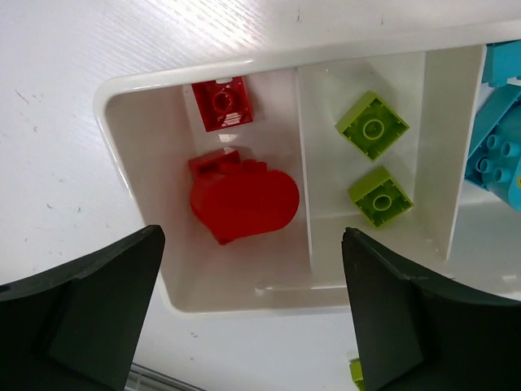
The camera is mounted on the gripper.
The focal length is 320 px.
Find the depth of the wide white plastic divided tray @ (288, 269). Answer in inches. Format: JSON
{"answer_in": 8.5}
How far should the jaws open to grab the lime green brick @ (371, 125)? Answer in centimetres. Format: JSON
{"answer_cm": 3.5}
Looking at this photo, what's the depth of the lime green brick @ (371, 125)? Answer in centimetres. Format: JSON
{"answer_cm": 21.2}
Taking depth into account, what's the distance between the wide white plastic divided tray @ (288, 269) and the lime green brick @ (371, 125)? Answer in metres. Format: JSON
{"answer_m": 0.110}
